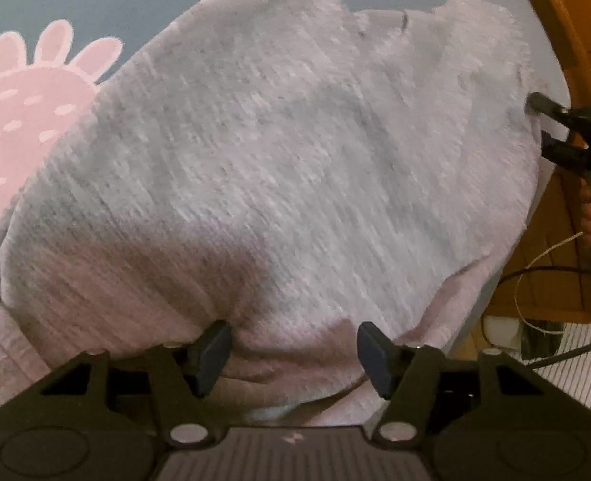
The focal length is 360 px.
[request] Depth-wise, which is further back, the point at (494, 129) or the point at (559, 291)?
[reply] point at (559, 291)
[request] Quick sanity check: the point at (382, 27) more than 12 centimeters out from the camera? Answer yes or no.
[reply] yes
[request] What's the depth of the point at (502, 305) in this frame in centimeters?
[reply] 81.9
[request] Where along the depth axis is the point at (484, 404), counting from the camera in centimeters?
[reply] 6.2
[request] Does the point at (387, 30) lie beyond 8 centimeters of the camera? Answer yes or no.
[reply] yes
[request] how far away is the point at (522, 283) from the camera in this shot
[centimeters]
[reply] 73.5
